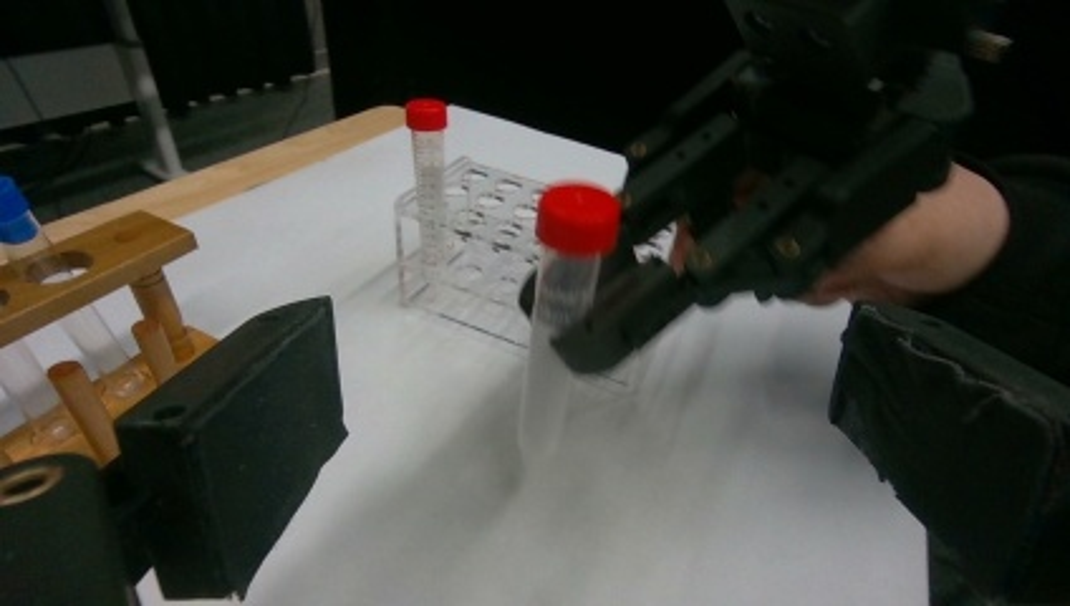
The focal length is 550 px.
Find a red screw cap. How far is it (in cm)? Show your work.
Location: (576, 223)
Endpoints: (538, 219), (619, 219)
Size in the image = 619 − 538 = 81 px
True size ≈ 2.1 cm
Depth = focal length × true size / size in the image = 550 × 2.1 / 81 = 14.3 cm
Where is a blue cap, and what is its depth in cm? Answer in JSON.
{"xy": [23, 233], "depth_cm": 19.6}
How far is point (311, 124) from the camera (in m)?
2.078
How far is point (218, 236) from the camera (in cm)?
39.1
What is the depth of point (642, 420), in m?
0.293
